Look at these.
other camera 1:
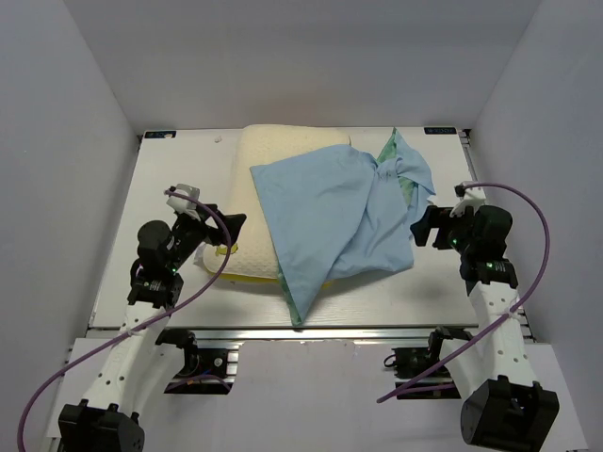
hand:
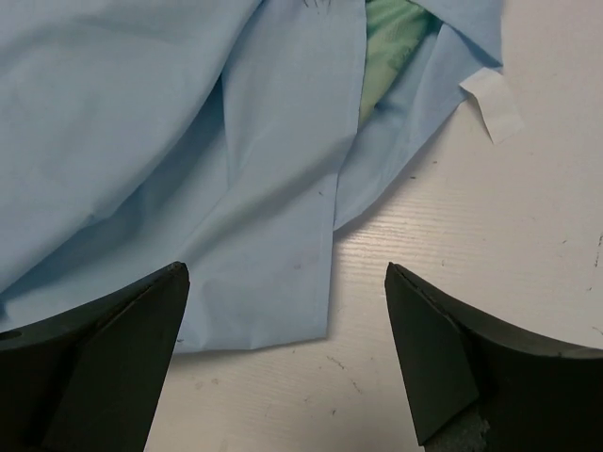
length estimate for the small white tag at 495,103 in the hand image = 61 mm.
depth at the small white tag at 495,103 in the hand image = 297 mm.
